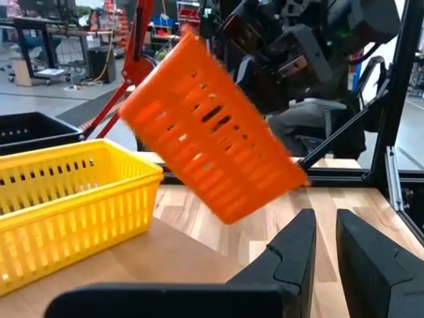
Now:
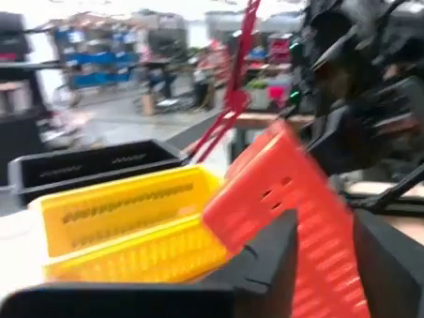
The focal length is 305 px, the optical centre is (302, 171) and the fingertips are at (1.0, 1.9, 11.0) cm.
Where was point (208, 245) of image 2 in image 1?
[123, 215]
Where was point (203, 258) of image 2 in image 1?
[114, 230]
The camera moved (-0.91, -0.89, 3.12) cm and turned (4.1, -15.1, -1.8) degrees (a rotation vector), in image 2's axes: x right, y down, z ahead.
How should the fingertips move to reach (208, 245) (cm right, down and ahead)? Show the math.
Match in image 1: (123, 215)
Lens distortion: small
Without the rotation = (123, 215) rotated by (-4.1, 15.1, 1.8) degrees = (216, 228)
Disparity in y = 228 - 245 = -17 px
Pixels from centre = 228 - 171 = 57 px
Depth = (focal length * move down - pixels from centre * move ahead) / disparity = (305 * (-0.89) - 57 * 3.12) / (-17) = (-271.45 - 177.84) / (-17) = -449.29 / (-17) = 26.4 cm
Right of the camera = (x - centre x) * depth / focal length = (208 - 302) * 26.4 / 305 = -8.1 cm
Down from the camera = (y - centre y) * depth / focal length = (245 - 171) * 26.4 / 305 = 6.4 cm
Offset = (right, down, depth) - fingertips = (-8.1, 6.4, 26.4) - (1.0, 1.9, 11.0) = (-9.1, 4.5, 15.4) cm
Between the fingers? no
